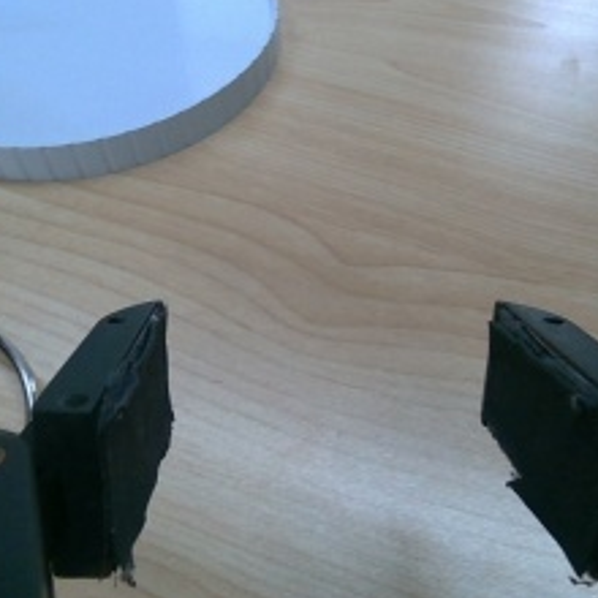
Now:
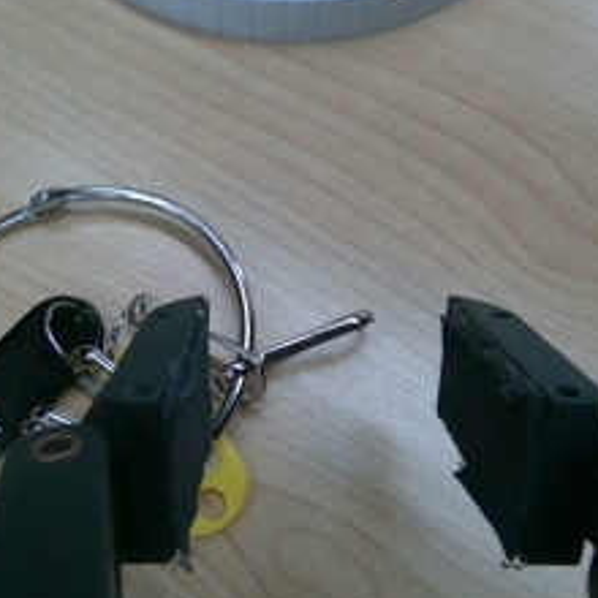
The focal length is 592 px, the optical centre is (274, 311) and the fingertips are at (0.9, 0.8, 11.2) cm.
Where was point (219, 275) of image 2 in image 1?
[19, 380]
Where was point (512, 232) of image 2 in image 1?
[279, 298]
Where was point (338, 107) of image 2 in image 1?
[128, 222]
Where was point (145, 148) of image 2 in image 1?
out of view
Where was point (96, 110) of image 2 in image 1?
out of view
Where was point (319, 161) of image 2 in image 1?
[110, 269]
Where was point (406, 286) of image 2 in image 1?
[186, 361]
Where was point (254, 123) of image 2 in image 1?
[55, 247]
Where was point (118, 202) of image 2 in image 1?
out of view
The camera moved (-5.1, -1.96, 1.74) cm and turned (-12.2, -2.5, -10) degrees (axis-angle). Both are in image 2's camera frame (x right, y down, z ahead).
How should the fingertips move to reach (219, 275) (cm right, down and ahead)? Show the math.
In image 1: (19, 380)
Lens distortion: small
Without the rotation = (19, 380) rotated by (12.2, 2.5, 10) degrees = (51, 211)
Disparity in x = 51 - 219 = -168 px
Pixels from centre = 51 - 274 = -223 px
Depth = (focal length * move right - pixels from centre * move ahead) / disparity = (592 * (-5.1) - (-223) * 1.74) / (-168) = (-3019.2 - (-388.02)) / (-168) = -2631.18 / (-168) = 15.7 cm
Right of the camera = (x - centre x) * depth / focal length = (219 - 274) * 15.7 / 592 = -1.5 cm
Down from the camera = (y - centre y) * depth / focal length = (275 - 311) * 15.7 / 592 = -1.0 cm
Offset = (right, down, depth) - fingertips = (-1.5, -1.0, 15.7) - (0.9, 0.8, 11.2) = (-2.4, -1.8, 4.5) cm
Between the fingers? no
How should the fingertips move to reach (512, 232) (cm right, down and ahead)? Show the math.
In image 1: (279, 298)
Lens distortion: small
Without the rotation = (279, 298) rotated by (12.2, 2.5, 10) degrees = (319, 173)
Disparity in x = 319 - 512 = -193 px
Pixels from centre = 319 - 274 = 45 px
Depth = (focal length * move right - pixels from centre * move ahead) / disparity = (592 * (-5.1) - 45 * 1.74) / (-193) = (-3019.2 - 78.3) / (-193) = -3097.5 / (-193) = 16.0 cm
Right of the camera = (x - centre x) * depth / focal length = (512 - 274) * 16.0 / 592 = 6.4 cm
Down from the camera = (y - centre y) * depth / focal length = (232 - 311) * 16.0 / 592 = -2.1 cm
Offset = (right, down, depth) - fingertips = (6.4, -2.1, 16.0) - (0.9, 0.8, 11.2) = (5.5, -2.9, 4.8) cm
Between the fingers? no
